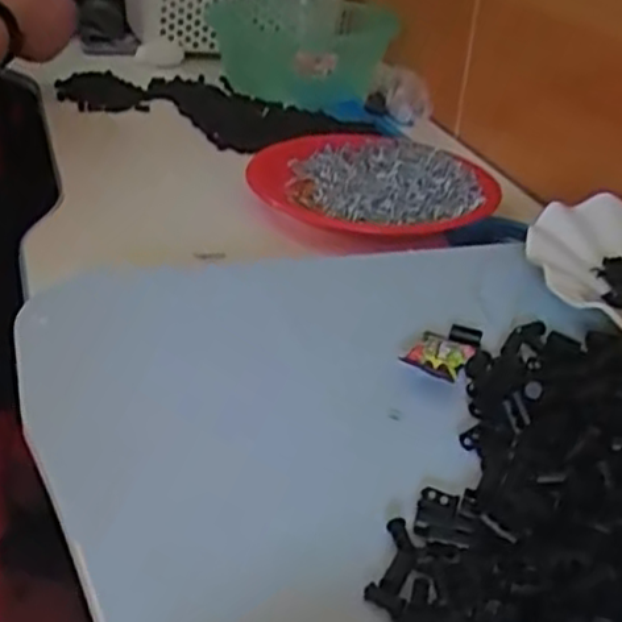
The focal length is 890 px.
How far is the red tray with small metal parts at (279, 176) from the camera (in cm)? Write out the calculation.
Edges: (246, 166), (497, 208)
True size ≈ 23.8 cm
Size in the image = √((497 − 246)² + (208 − 166)²) = 254 px
Depth = focal length × true size / size in the image = 890 × 23.8 / 254 = 83.4 cm
